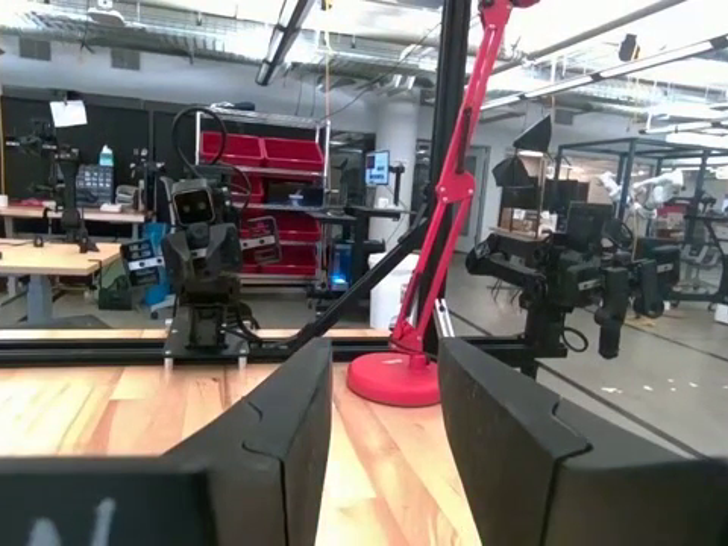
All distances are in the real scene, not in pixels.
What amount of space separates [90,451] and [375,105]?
17.465 ft

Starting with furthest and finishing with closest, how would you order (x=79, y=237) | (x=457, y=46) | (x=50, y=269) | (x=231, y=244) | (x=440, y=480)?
(x=79, y=237), (x=50, y=269), (x=457, y=46), (x=231, y=244), (x=440, y=480)

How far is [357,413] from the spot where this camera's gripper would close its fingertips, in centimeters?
53.5

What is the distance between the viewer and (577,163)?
5.261m

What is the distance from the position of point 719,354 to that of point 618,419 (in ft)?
7.497

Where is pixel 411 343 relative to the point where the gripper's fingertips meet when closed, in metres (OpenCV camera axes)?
(0.062, 0.082, 0.601)

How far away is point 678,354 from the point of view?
4287 millimetres

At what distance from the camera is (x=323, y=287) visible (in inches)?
190.16

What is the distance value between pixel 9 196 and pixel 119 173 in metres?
0.912

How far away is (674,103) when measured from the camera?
511.0cm

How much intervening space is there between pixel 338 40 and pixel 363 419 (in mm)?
5193

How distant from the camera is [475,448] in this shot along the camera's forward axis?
8.6cm

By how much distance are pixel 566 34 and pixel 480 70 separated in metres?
4.800

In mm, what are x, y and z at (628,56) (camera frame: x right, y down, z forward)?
(2592, -2120, 4908)

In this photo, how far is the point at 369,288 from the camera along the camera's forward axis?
2.652 feet

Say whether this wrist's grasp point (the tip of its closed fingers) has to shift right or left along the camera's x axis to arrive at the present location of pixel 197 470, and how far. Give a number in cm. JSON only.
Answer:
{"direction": "left", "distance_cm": 1.7}

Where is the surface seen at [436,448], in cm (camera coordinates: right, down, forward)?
(8.0, 19.6, 55.1)

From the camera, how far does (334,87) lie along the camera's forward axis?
5.331m

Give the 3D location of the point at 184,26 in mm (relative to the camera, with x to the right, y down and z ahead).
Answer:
(-1787, -2446, 4794)

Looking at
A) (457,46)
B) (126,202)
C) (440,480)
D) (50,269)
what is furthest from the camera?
(126,202)

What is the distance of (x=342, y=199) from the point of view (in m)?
4.566

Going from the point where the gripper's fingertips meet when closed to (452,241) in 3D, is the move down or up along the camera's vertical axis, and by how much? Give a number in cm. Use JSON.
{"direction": "up", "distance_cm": 6.3}

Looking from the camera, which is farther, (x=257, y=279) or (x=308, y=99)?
(x=308, y=99)

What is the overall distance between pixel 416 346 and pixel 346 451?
0.222m

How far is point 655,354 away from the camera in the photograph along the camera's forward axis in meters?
4.225

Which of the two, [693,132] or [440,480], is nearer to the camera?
[440,480]

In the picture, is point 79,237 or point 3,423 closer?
point 3,423
